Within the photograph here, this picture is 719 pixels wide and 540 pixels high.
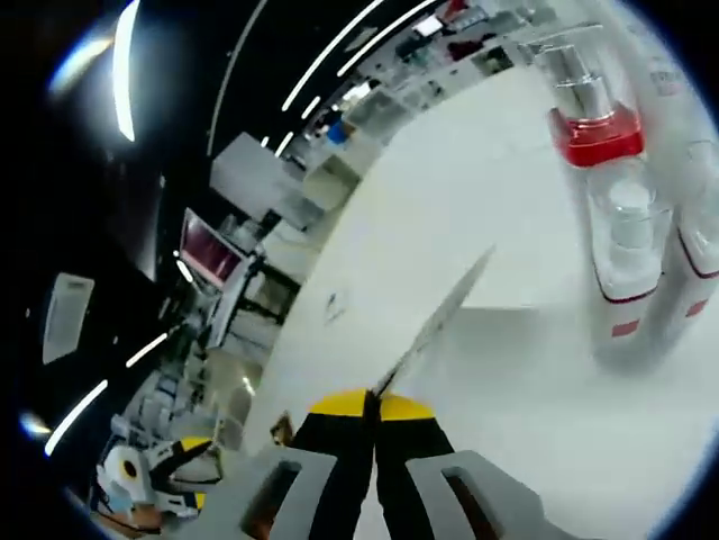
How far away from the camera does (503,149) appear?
279 mm

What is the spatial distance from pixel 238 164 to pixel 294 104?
177.1 centimetres

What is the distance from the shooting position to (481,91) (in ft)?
1.572

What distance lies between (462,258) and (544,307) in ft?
0.361

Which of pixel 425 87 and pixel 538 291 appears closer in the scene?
pixel 538 291

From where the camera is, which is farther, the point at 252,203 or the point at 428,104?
the point at 252,203

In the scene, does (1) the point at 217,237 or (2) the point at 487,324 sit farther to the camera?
(1) the point at 217,237

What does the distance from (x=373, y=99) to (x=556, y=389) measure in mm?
1828

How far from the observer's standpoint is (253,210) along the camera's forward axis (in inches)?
148.48

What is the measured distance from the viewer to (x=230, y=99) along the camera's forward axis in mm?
2408

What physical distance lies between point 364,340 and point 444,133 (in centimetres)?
49.7

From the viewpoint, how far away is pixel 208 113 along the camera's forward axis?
2174 millimetres

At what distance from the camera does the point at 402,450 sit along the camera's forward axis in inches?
2.34

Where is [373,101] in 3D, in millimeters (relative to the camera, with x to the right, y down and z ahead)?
(-8, -1280, 1352)

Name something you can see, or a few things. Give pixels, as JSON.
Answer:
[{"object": "thin silvery packet", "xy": [433, 321]}]

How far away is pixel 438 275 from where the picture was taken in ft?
0.829

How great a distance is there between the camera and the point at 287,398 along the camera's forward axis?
1.112 feet

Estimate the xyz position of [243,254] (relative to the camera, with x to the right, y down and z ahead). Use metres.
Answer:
(-0.347, -0.070, 0.560)
